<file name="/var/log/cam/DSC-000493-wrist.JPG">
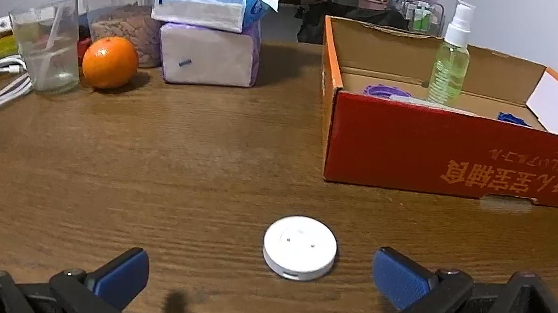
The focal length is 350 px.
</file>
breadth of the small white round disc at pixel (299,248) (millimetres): 42
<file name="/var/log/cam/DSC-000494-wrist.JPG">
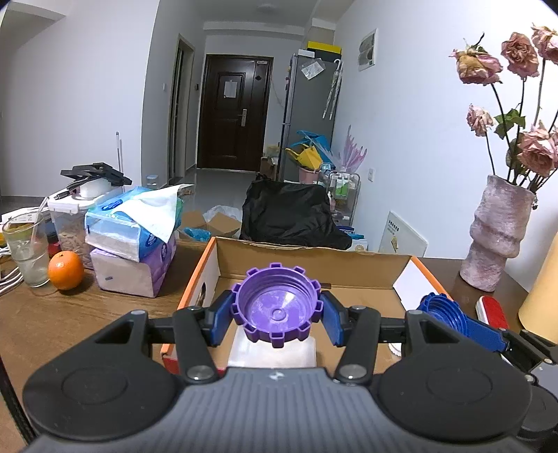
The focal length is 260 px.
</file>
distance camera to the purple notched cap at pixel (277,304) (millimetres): 150
